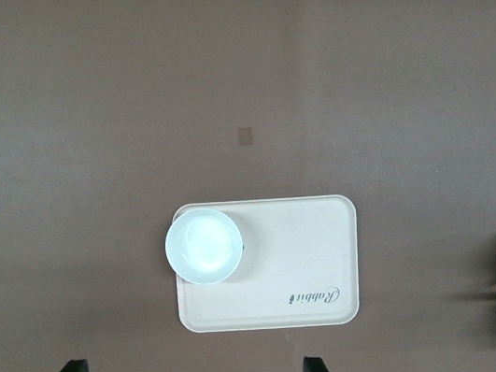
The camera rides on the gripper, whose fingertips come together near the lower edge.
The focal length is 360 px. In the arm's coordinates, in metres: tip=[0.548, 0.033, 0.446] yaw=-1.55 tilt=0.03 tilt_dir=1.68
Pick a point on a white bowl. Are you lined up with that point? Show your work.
White bowl: pixel (204, 240)
Where the gripper would land: (222, 242)
Offset right in the picture ≈ -0.031 m
Offset up in the picture ≈ 0.004 m
Picture right, in the arm's axes = (cos(yaw), sin(yaw)) = (cos(-1.55), sin(-1.55)) = (0.021, -1.000)
Picture up, in the arm's axes = (-sin(yaw), cos(yaw)) = (1.000, 0.021)
Move = offset right · picture right + offset up · picture up = -0.031 · (0.021, -1.000) + 0.004 · (1.000, 0.021) = (0.003, 0.031) m
Target = tip + move = (0.548, 0.033) + (0.003, 0.031) = (0.551, 0.064) m
Length of the move = √(0.003² + 0.031²) = 0.031 m
Lined up (within 0.02 m)? 0.031 ≥ 0.02, so no
